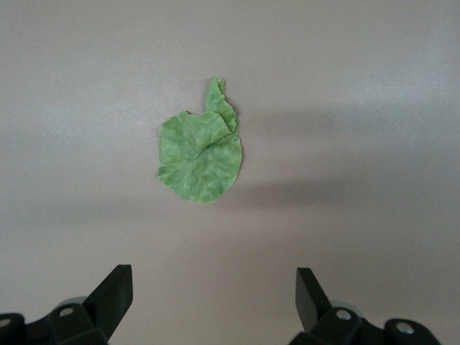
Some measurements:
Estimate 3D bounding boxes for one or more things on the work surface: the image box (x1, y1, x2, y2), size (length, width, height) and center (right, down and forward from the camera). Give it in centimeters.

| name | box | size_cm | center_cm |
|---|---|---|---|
| green leaf | [158, 78, 242, 203] | [14.8, 9.8, 2.3] | [-3.6, -3.4, 33.4] |

